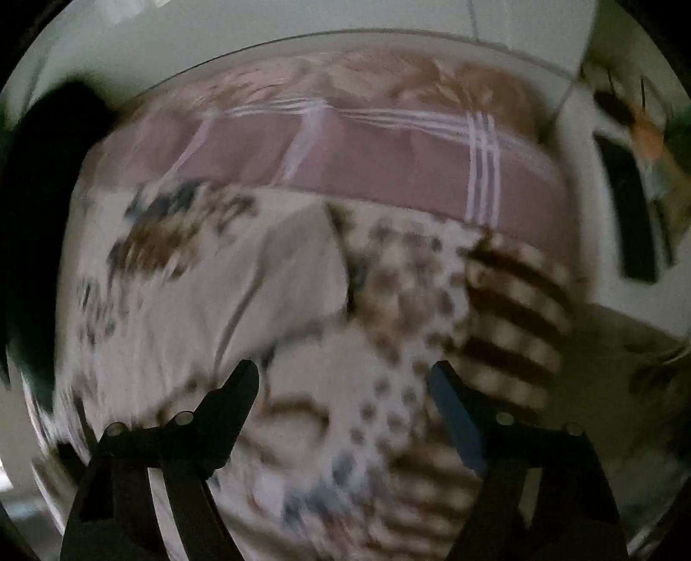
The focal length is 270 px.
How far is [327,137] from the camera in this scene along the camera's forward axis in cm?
21.3

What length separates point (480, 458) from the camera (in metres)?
0.061

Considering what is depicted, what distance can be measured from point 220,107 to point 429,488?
1.540 feet

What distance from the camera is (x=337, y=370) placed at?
0.629 feet

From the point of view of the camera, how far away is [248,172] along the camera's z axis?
22.9 cm

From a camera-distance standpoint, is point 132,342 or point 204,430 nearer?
point 204,430

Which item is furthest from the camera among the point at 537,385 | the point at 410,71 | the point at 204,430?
the point at 410,71

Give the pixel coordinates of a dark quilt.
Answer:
(39, 207)

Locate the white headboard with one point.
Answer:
(302, 26)

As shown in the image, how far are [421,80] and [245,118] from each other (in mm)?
202

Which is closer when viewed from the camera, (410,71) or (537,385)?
(537,385)

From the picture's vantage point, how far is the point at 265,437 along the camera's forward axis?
0.201 m

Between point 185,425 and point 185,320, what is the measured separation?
162 millimetres

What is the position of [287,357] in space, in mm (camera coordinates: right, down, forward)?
(-44, 51, 201)

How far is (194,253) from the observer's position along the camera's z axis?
23.0 cm

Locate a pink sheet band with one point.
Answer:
(345, 159)

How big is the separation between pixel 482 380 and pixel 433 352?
43 millimetres

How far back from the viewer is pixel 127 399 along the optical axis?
24.6 cm

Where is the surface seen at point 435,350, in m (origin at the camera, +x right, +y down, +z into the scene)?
(0.065, 0.041, 0.176)

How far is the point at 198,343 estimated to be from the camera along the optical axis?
0.724 ft
